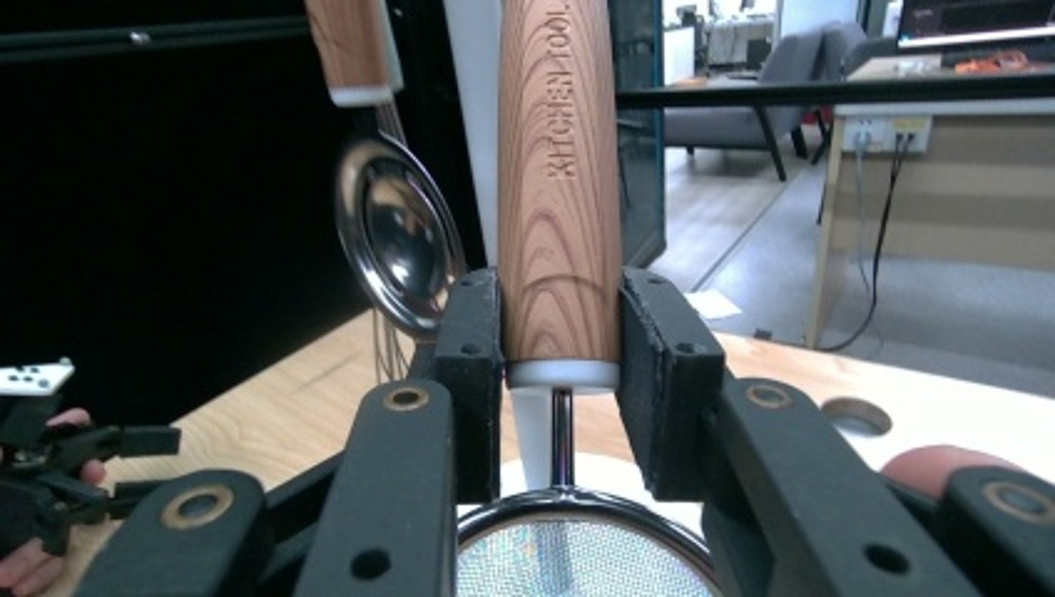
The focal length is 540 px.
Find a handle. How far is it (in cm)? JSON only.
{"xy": [558, 175], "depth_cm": 10.1}
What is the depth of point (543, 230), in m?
0.099
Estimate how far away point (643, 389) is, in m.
0.084
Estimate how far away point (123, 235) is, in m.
1.009
